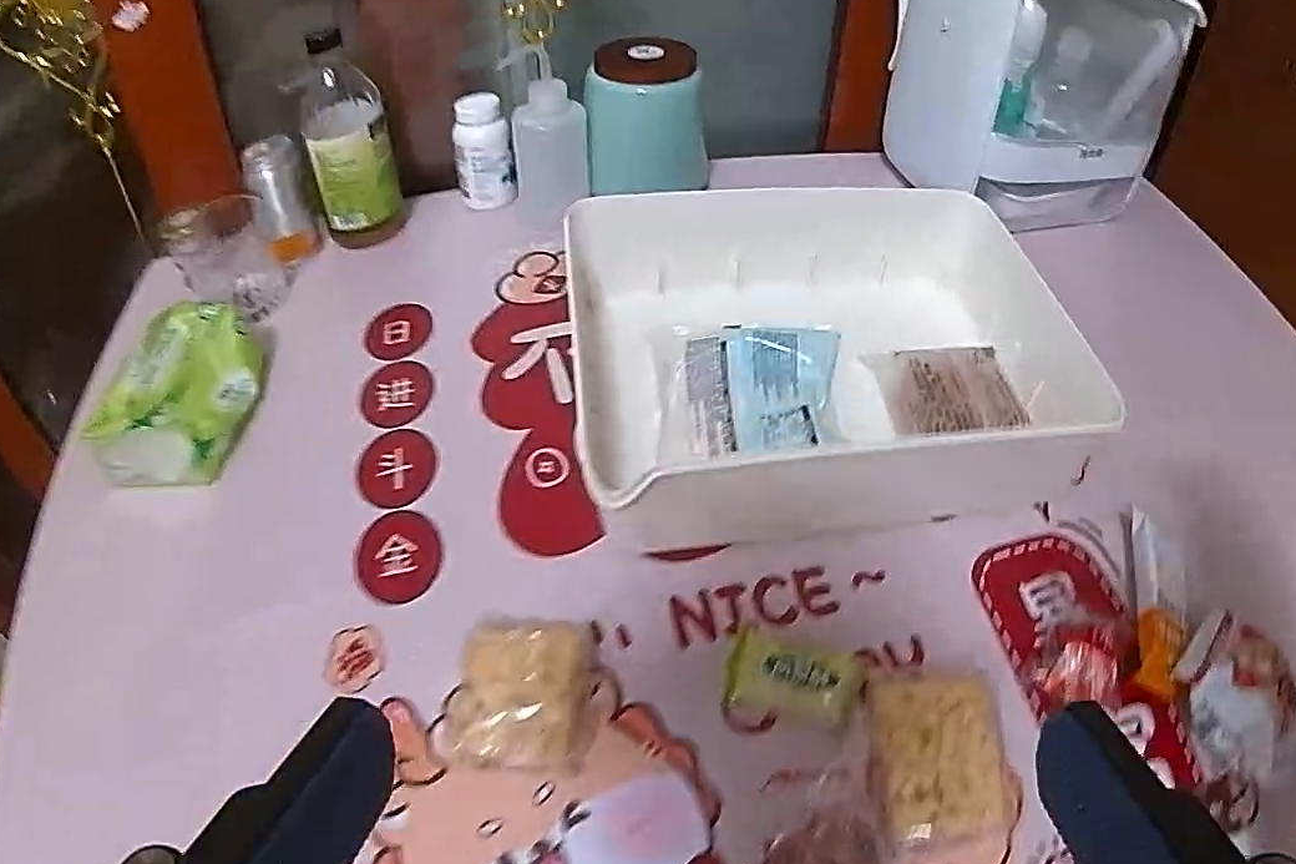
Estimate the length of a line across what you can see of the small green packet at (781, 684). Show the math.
Physical span ≈ 7.1 cm
Opposite edges: (724, 670), (859, 704)
Span in the image = √((859 - 724)² + (704 - 670)²) = 139 px
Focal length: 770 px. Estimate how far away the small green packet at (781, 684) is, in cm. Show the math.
Depth = focal length × physical span / span in the image = 770 × 7.1 / 139 = 39.3 cm
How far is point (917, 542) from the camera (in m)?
0.453
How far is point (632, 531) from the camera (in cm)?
41.0
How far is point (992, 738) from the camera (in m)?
0.346
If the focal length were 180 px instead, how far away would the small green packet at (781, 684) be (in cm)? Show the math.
Depth = focal length × physical span / span in the image = 180 × 7.1 / 139 = 9.2 cm
